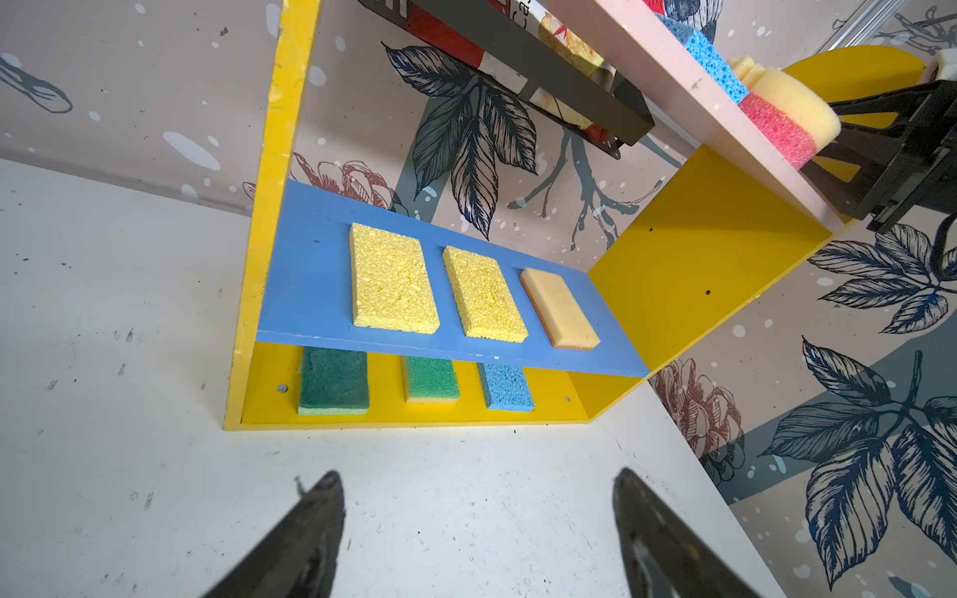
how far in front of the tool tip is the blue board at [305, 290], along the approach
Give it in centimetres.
19.2 cm.
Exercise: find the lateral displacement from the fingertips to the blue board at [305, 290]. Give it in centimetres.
14.4 cm left.
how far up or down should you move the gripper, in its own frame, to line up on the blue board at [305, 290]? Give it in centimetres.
3.9 cm down.
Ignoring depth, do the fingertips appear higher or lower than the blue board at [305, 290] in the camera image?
Lower.
